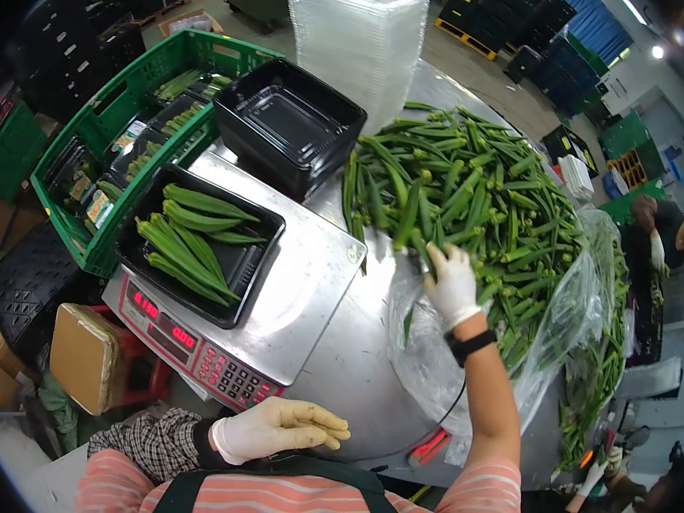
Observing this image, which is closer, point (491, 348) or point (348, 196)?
point (491, 348)

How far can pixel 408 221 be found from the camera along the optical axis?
1.419ft

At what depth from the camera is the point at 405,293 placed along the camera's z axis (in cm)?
46.6

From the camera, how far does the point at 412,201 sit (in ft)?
1.387

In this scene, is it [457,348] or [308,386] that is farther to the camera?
[308,386]

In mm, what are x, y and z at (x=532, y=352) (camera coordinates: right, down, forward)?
(425, 213, 442)

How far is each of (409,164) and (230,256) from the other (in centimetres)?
35.4

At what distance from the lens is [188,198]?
11.05 inches

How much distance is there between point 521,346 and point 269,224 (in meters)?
0.609

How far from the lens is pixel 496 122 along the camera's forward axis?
0.709 m

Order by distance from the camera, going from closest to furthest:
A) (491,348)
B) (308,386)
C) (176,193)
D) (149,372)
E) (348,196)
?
(176,193) → (491,348) → (308,386) → (348,196) → (149,372)

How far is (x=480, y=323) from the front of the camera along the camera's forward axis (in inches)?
13.35

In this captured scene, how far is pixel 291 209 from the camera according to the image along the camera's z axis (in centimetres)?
35.2

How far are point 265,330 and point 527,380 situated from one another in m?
0.577

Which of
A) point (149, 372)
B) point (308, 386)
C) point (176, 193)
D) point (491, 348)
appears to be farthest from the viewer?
point (149, 372)

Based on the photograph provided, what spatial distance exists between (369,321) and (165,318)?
0.334 m

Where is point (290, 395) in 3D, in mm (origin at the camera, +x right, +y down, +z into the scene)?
(-85, 229, 384)

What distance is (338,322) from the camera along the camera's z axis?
1.431 feet

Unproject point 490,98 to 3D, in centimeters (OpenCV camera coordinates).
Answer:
(152.6, -163.9, 201.7)

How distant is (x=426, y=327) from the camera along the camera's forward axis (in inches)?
18.25

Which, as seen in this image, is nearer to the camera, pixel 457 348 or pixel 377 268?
pixel 457 348

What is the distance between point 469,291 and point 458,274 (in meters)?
0.034

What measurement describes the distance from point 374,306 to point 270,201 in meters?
0.253
